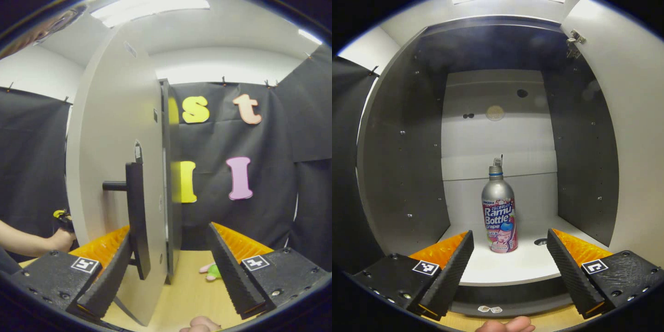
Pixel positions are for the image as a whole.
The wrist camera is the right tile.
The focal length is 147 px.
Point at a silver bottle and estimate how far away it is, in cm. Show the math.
Location: (500, 211)
Endpoints: (482, 206), (514, 202)
Span in the image = sqrt((514 - 482)^2 + (206 - 202)^2) = 32 px
True span: about 5.4 cm
Distance from the camera = focal length * true span / span in the image = 147 * 5.4 / 32 = 24.8 cm
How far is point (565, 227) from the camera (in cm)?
32.9
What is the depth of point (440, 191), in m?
0.35
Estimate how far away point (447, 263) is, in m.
0.08
